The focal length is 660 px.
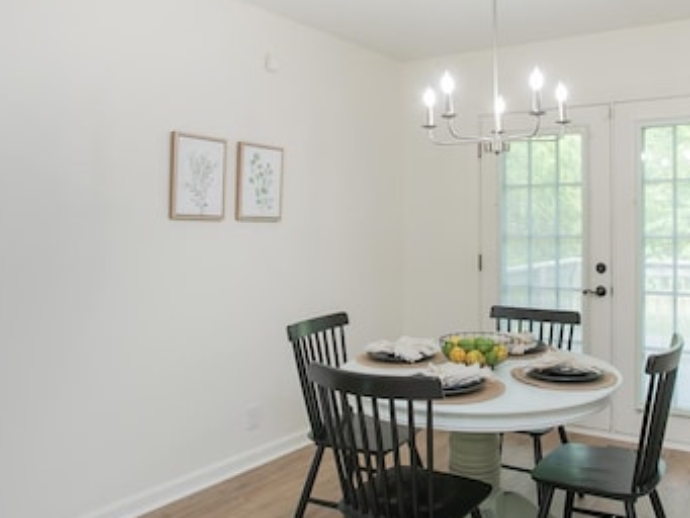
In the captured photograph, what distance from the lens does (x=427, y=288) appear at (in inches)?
188

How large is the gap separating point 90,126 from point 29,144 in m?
0.27

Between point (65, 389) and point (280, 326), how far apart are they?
1.25 metres

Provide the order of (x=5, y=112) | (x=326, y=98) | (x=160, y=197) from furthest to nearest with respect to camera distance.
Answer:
(x=326, y=98), (x=160, y=197), (x=5, y=112)

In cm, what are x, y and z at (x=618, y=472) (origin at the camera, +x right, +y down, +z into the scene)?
(97, 76, 226)

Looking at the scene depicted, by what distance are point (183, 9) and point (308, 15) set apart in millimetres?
757

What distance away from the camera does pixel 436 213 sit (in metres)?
4.71

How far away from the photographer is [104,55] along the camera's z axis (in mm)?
3080

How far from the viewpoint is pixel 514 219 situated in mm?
4308

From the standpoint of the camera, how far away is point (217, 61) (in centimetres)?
356

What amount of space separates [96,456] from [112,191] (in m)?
1.16

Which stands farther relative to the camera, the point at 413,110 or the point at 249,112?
the point at 413,110

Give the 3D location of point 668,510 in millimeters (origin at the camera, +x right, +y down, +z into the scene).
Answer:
(1506, 1176, 2919)

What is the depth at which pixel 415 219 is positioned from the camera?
4.84 m

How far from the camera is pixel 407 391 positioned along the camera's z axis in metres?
1.90

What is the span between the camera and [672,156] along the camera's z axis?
11.8ft

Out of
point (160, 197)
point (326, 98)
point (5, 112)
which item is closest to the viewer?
point (5, 112)

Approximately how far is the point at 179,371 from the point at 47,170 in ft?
3.76

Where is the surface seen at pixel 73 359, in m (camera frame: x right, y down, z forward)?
(-1.11, 0.41, 3.05)

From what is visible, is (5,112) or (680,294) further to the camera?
(680,294)

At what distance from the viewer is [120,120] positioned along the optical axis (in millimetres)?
3152

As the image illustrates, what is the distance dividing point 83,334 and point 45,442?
1.45 feet
